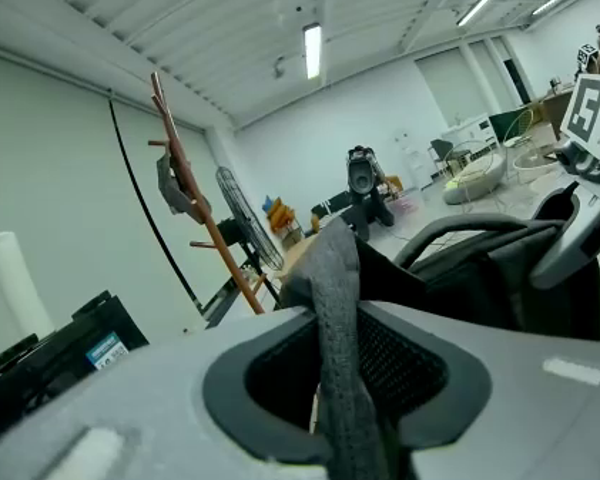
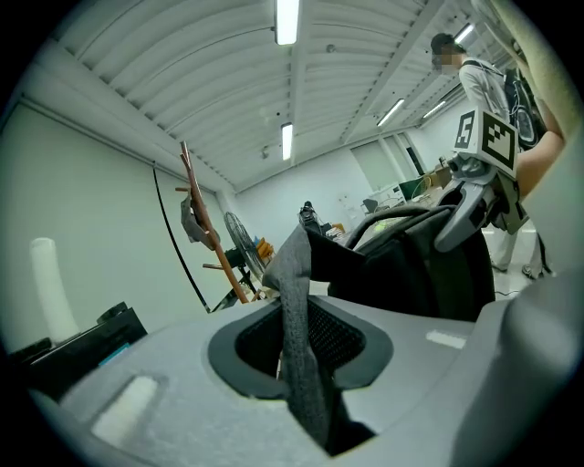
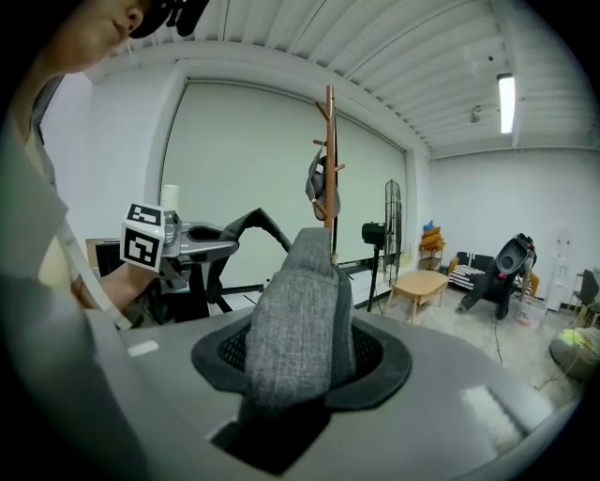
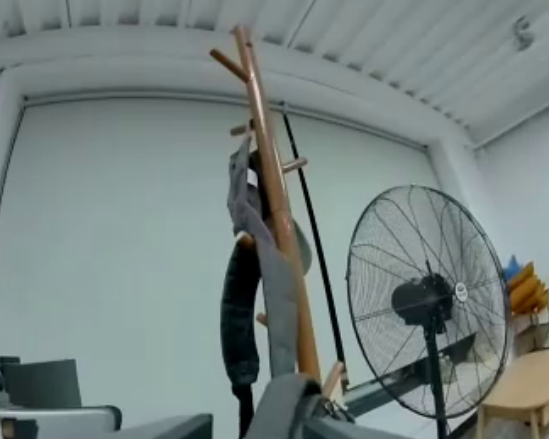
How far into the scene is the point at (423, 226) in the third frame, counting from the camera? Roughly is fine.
Its depth is about 2.3 metres.
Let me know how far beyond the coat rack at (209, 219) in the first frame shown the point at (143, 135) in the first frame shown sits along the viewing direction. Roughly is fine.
Approximately 1.0 metres.
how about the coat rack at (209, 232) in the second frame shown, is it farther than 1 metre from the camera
no
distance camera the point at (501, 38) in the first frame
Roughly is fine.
The point at (501, 38) in the first frame sits about 2.5 metres away.
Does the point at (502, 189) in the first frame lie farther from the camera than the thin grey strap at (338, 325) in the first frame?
yes
